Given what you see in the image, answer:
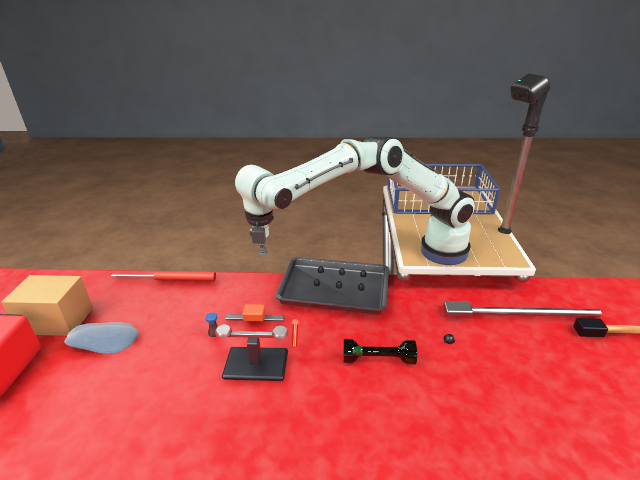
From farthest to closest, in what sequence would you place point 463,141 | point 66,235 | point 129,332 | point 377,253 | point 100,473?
point 463,141, point 66,235, point 377,253, point 129,332, point 100,473

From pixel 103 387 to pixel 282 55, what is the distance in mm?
4868

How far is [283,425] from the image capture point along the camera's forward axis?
1.075 metres

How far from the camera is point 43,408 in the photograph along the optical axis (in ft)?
3.702

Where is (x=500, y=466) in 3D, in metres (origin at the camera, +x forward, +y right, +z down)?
(0.977, 0.421, 0.528)

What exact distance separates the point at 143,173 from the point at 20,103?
252.2 cm

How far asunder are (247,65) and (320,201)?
238.5 cm

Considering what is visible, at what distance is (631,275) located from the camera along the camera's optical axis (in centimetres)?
300.7

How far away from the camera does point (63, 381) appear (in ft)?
3.951

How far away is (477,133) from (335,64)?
210.0 cm

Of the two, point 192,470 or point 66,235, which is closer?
point 192,470

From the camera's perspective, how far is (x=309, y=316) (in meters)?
1.423

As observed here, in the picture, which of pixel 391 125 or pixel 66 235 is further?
pixel 391 125

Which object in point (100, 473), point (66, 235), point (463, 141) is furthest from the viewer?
point (463, 141)

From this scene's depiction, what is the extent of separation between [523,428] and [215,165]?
4454mm

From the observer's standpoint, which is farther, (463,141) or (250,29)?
(463,141)

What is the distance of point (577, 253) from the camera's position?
10.682ft

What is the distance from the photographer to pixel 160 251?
3363mm

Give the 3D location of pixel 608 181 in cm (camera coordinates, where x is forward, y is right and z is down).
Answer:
(438.9, 302.0, -61.2)

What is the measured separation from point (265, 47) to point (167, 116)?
1645 millimetres

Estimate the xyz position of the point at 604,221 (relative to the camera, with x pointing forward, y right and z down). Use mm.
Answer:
(3675, 2493, -162)

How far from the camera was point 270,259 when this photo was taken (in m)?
3.245

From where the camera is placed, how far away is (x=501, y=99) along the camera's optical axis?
17.647ft
